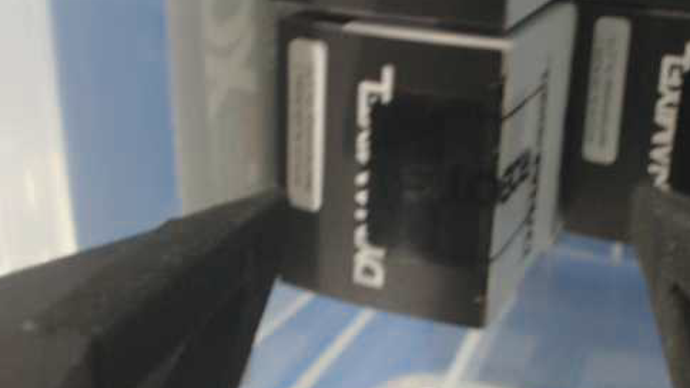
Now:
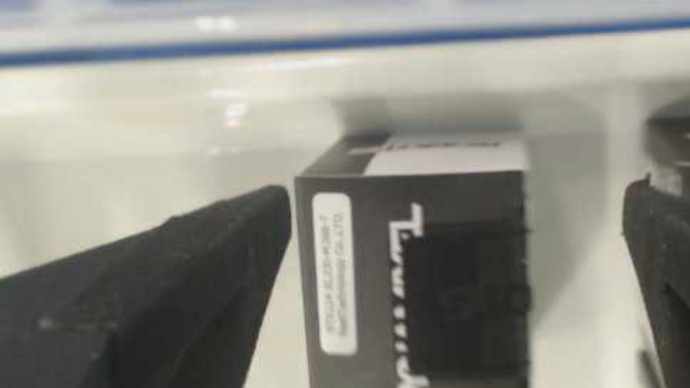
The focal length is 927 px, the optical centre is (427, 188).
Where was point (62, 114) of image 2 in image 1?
out of view
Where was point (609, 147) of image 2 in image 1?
out of view
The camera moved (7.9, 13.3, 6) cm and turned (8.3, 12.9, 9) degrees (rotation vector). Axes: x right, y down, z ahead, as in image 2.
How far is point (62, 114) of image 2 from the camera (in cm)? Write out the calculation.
Match in image 1: out of view, so can't triangulate
Estimated depth ≈ 21.4 cm
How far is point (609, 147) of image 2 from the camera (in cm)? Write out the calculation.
Match in image 1: out of view, so can't triangulate
Estimated depth ≈ 22.2 cm
